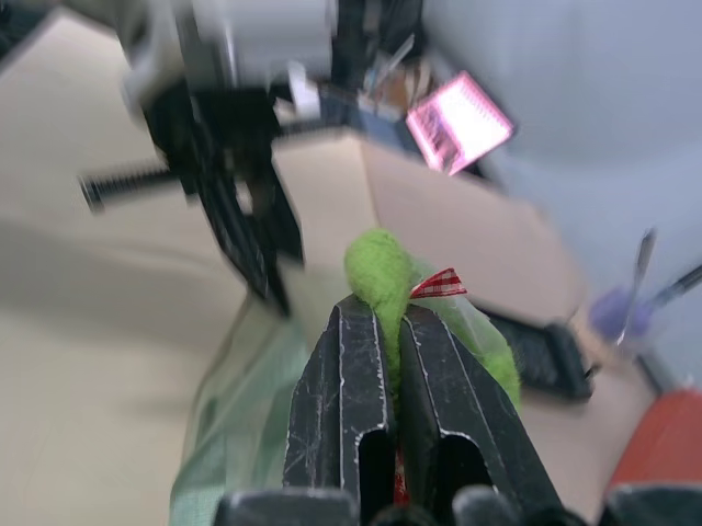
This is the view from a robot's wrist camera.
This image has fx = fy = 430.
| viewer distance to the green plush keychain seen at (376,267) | 9 centimetres |
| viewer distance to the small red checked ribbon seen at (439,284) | 10 centimetres |
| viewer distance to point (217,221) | 18 centimetres |
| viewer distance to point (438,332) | 8 centimetres |
